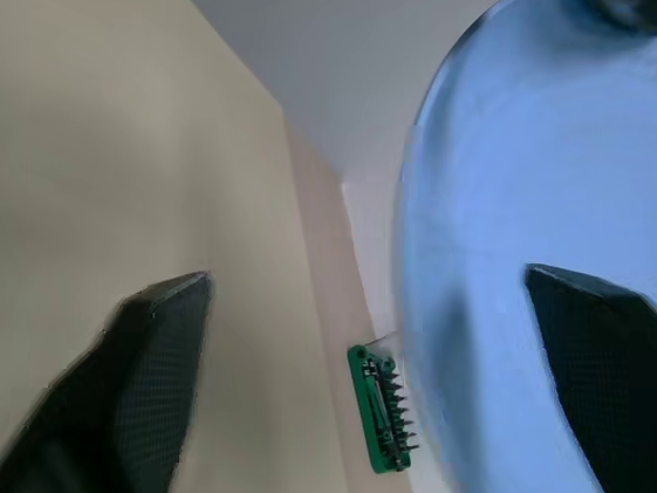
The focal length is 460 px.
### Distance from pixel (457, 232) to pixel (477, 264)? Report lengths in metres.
0.011 metres

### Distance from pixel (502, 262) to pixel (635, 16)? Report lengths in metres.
0.091 metres

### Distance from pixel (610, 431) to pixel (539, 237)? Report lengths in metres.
0.078 metres

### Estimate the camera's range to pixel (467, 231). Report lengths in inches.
5.0 inches

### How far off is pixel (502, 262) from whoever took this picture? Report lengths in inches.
5.3 inches

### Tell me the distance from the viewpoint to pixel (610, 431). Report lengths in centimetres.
7.2 centimetres

